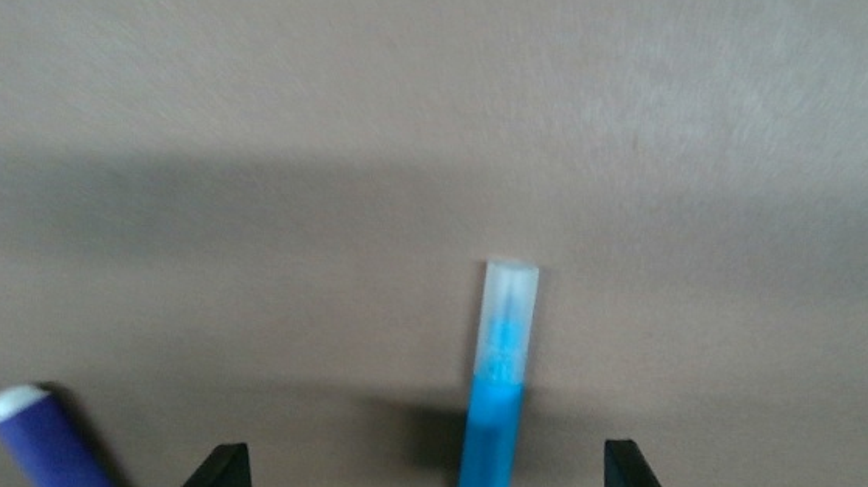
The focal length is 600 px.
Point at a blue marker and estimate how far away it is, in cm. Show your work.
Location: (493, 458)
Edge pixels: (465, 430), (517, 438)
Size in pixels = sqrt((517 - 465)^2 + (438 - 430)^2) = 53 px
Actual size ≈ 1.6 cm
Distance = focal length * actual size / size in pixels = 600 * 1.6 / 53 = 18.1 cm
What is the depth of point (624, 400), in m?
0.189
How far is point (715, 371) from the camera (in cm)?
18.8
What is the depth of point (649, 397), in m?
0.189
